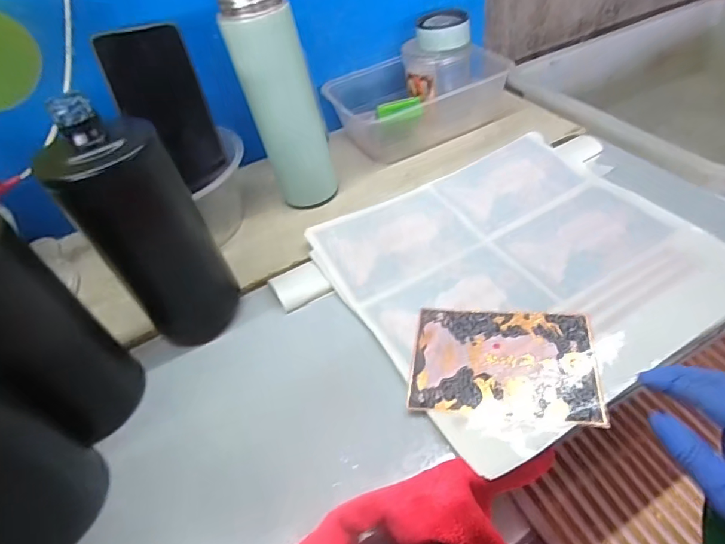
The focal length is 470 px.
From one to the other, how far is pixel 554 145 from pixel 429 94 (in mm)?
164

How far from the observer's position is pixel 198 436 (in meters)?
0.421

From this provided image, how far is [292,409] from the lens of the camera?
0.458m

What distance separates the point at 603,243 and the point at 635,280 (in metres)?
0.049

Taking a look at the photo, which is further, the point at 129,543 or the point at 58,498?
the point at 129,543

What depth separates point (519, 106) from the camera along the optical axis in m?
0.589

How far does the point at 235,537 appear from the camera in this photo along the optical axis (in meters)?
0.424

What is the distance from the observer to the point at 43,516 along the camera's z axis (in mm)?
326

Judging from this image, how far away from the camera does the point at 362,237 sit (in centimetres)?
45.8

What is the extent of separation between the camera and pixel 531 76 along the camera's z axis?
67.9 centimetres

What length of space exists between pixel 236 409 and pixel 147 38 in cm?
34.4

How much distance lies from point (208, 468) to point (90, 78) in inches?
14.25

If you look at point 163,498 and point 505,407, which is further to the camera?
point 163,498

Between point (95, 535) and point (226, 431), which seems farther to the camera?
point (226, 431)

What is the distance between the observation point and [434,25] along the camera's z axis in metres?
0.548

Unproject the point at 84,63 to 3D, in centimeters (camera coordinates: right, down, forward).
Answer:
(-24.6, -18.6, 43.7)

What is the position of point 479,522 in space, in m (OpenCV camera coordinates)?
(0.068, 0.146, 0.267)

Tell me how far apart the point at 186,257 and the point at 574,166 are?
399 millimetres

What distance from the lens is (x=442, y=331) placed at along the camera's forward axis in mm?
375

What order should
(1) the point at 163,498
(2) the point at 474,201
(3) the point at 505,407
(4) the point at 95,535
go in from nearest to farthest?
(3) the point at 505,407 < (4) the point at 95,535 < (1) the point at 163,498 < (2) the point at 474,201

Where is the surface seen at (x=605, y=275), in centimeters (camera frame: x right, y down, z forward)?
(21.1, 0.3, 38.9)

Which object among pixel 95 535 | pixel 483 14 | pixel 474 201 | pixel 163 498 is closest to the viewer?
pixel 95 535

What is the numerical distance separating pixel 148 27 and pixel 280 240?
0.221 meters
